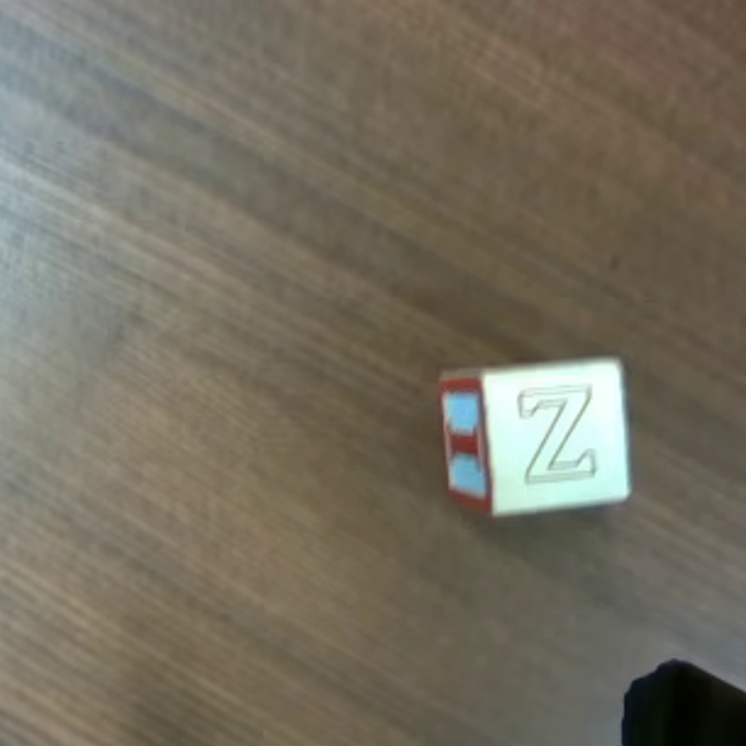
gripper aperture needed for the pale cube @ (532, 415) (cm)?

Approximately 3.7 centimeters.

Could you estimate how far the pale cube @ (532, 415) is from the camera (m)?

Approximately 0.163 meters.

